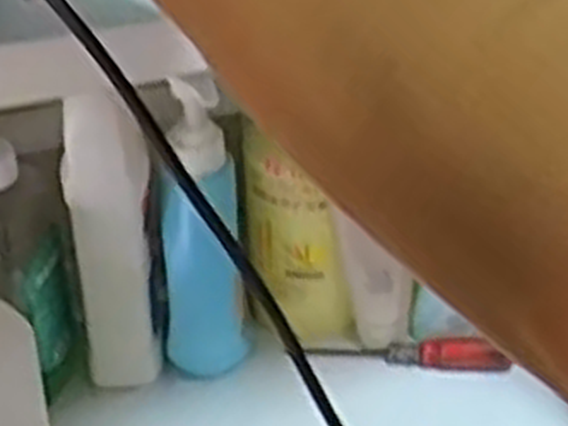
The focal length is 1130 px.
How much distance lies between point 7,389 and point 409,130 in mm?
443

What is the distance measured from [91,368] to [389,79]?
52.2cm

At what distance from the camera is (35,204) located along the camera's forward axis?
674 mm

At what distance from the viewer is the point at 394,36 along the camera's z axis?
0.26 metres

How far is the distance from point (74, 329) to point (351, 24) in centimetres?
50.9

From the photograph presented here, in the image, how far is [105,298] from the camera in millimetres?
710

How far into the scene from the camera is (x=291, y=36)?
11.03 inches

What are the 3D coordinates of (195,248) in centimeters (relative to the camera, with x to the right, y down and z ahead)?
(-5.4, 2.2, 70.6)

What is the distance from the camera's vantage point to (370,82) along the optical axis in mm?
260

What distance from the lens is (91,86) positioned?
0.62 meters

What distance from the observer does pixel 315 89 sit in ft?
0.91

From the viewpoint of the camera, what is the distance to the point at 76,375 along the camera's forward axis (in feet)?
2.44

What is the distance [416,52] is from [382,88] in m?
0.01

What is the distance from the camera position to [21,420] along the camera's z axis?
0.65 meters

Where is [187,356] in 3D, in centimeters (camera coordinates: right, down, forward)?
(-6.2, 9.3, 74.7)

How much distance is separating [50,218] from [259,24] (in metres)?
0.41

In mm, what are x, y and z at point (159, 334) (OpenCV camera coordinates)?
(-79, 78, 739)
